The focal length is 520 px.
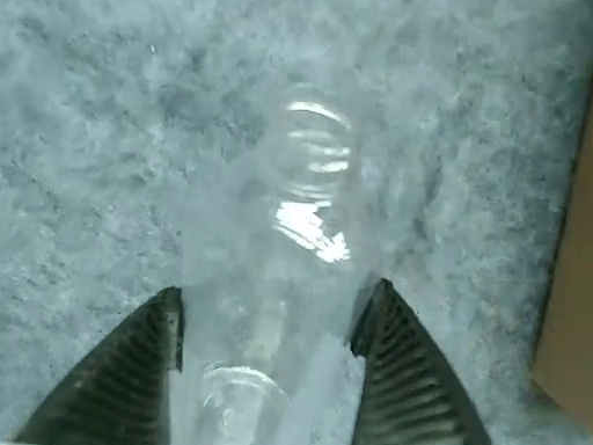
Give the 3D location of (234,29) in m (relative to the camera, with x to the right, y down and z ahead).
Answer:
(-0.019, -0.058, 0.156)

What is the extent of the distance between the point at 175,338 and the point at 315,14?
0.342 feet

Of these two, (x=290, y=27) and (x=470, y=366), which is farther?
(x=470, y=366)

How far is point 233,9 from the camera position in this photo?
0.155 metres

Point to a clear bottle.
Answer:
(298, 216)

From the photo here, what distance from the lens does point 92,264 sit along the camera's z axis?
0.166 metres

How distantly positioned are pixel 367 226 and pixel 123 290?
0.081 m

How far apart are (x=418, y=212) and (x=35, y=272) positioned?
12.4cm

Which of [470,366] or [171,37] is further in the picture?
[470,366]

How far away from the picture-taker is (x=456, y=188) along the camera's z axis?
0.169 m

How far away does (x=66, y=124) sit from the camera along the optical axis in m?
0.158

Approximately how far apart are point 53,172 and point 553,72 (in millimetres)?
158

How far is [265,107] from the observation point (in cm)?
16.0

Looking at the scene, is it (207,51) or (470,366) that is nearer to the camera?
(207,51)

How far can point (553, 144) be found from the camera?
16.8 centimetres

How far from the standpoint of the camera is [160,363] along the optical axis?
0.332 ft

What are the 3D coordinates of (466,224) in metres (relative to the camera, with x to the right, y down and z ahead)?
(0.055, 0.000, 0.171)

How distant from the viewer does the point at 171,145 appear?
0.161 meters
